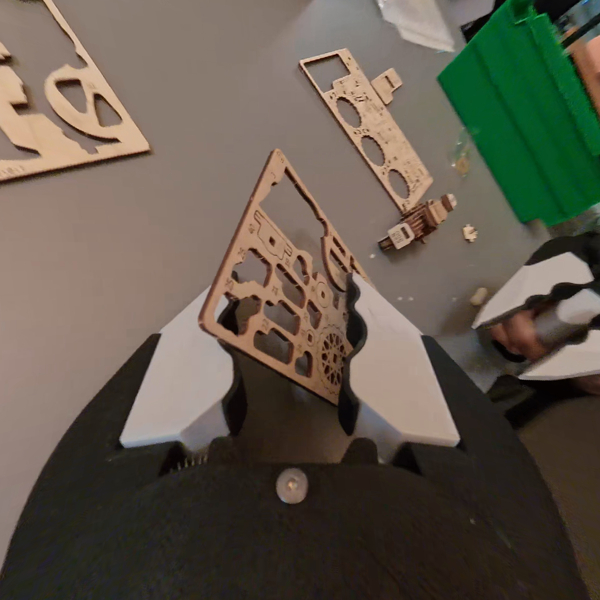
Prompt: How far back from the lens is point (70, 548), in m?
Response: 0.044 meters

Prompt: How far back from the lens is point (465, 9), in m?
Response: 2.269 meters

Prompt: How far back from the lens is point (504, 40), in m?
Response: 0.341 meters

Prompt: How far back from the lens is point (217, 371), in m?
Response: 0.077 meters

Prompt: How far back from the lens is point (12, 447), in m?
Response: 0.097 meters

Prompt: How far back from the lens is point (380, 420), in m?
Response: 0.066 meters

